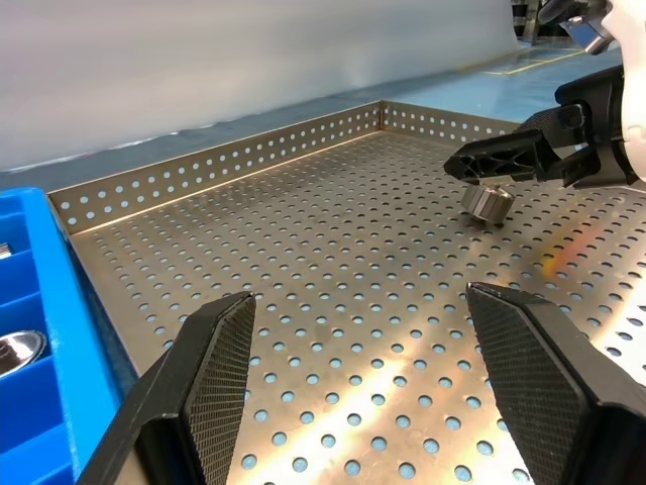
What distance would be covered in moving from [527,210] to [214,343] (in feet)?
1.154

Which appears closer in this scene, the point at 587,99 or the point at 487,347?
the point at 487,347

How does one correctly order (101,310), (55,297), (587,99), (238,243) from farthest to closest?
(238,243), (101,310), (587,99), (55,297)

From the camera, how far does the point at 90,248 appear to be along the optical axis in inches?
13.69

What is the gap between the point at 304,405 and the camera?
8.17 inches

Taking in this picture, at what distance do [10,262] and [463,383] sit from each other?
0.254 metres

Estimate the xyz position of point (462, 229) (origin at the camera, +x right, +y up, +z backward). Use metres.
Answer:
(0.118, 0.015, -0.340)

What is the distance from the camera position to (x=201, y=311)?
0.284ft

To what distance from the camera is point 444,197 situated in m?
0.398

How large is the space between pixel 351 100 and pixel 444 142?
0.821 ft

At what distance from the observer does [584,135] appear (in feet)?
0.797

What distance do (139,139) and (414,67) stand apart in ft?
1.847

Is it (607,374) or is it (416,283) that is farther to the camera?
(416,283)

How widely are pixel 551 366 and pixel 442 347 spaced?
0.173 metres

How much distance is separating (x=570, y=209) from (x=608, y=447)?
1.146 feet

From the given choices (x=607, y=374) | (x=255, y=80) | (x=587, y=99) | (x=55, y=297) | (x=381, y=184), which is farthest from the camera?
(x=255, y=80)

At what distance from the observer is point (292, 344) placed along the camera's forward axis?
0.805ft

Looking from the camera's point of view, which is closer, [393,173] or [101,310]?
[101,310]

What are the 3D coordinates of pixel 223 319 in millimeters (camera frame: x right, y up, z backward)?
(-21, -15, -84)

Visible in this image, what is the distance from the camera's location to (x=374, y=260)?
314 millimetres

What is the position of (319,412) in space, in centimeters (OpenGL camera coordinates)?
(-0.2, -8.4, -20.3)

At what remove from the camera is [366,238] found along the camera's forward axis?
1.119ft

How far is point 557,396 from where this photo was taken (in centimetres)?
6.7
